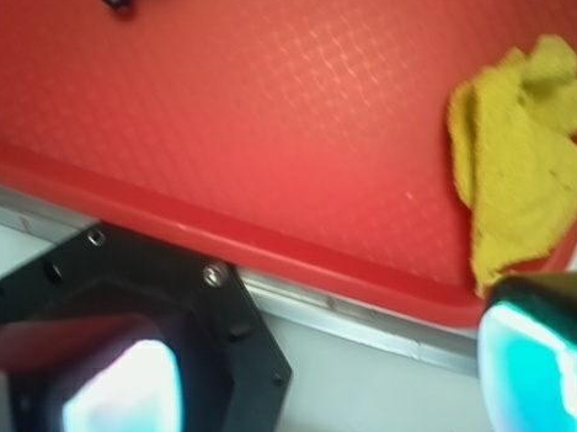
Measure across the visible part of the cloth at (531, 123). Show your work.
Physical size ≈ 10.8 cm
Opposite edges: (517, 49), (555, 247)
Apparent size = √((555 − 517)² + (247 − 49)²) = 202 px
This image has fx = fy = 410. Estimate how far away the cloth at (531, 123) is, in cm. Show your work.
Distance from the camera = focal length × physical size / apparent size = 410 × 10.8 / 202 = 21.9 cm
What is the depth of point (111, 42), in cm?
20.6
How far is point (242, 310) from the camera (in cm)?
20.4
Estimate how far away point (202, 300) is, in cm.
20.2
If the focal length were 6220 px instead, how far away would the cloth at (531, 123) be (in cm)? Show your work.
Distance from the camera = focal length × physical size / apparent size = 6220 × 10.8 / 202 = 332.6 cm
